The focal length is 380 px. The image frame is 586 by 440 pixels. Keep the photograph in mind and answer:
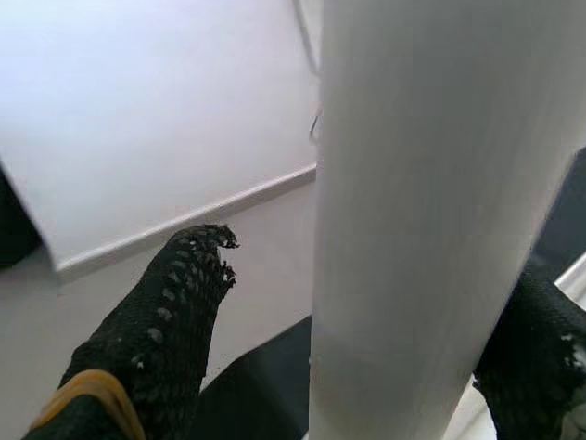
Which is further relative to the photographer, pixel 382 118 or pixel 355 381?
pixel 355 381

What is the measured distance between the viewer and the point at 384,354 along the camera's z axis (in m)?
0.06

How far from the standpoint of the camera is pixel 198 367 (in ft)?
0.24

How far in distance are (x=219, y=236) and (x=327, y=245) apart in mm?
53

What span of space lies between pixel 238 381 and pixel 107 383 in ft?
0.70

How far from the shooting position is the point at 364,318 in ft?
0.20

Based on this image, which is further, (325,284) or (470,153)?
(325,284)

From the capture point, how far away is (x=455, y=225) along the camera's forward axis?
5.0 cm

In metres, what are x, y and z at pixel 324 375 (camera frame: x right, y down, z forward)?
(0.007, 0.032, 0.077)

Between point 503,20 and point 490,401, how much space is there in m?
0.07

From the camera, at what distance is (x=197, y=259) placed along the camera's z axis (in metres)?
0.08

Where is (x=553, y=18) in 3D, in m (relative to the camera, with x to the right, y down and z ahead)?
(0.026, -0.021, 0.038)

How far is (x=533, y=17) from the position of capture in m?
0.04

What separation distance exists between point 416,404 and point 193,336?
44 millimetres

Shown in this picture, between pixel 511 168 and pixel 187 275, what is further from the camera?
pixel 187 275

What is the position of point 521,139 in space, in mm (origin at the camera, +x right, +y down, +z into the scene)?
(27, -10, 44)

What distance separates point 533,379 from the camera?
6.3cm

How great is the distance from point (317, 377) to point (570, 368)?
0.149ft

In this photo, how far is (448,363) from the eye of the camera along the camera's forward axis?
6.5cm

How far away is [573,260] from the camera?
32.8 centimetres
